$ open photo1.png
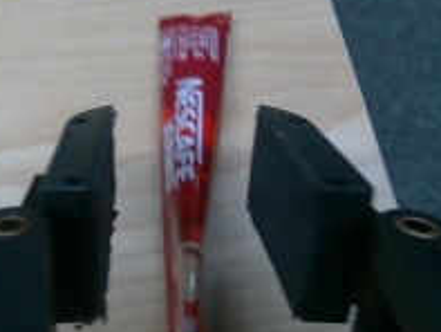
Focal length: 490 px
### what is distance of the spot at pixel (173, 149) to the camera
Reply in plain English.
Roughly 13.3 cm.

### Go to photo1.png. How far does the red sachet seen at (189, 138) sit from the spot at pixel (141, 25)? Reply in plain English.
Roughly 7.1 cm.

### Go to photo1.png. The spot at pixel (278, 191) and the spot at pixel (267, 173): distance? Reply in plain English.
Approximately 0.6 cm.

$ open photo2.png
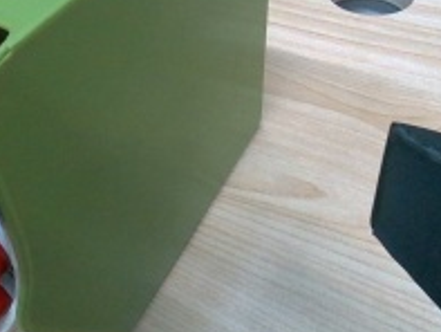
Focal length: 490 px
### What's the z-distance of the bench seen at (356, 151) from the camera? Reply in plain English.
Estimated at 23.5 cm.

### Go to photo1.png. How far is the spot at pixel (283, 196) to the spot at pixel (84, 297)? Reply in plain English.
roughly 3.8 cm

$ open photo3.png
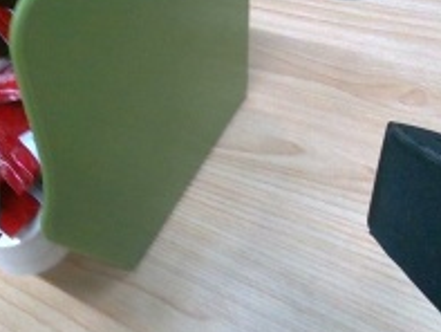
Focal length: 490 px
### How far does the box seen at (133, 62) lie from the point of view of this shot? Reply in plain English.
Roughly 14.4 cm from the viewpoint.

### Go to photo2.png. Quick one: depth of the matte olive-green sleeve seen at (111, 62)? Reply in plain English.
Its depth is about 10.5 cm.

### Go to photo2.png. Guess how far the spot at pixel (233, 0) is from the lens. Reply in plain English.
Roughly 16.0 cm.

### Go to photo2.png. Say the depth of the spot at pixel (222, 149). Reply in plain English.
I'd estimate 20.0 cm.

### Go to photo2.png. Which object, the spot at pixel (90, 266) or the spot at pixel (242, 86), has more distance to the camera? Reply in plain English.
The spot at pixel (242, 86) is more distant.

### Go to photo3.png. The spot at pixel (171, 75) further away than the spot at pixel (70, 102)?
Yes

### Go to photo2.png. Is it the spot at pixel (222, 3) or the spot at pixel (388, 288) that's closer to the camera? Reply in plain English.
That's the spot at pixel (222, 3).

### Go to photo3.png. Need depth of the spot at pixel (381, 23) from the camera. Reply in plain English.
It's about 31.3 cm away.

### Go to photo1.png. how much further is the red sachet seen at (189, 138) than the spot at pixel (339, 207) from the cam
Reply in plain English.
Roughly 5.7 cm.

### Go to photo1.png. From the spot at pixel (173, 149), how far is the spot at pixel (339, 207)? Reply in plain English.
They're about 6.4 cm apart.

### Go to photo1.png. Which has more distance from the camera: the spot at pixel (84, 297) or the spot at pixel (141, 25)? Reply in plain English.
The more distant is the spot at pixel (141, 25).

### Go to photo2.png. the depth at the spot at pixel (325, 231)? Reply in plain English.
20.7 cm.

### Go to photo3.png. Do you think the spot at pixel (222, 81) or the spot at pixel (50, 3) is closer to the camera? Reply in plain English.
The nearer one is the spot at pixel (50, 3).

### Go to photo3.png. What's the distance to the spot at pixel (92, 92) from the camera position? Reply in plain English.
Roughly 12.8 cm.

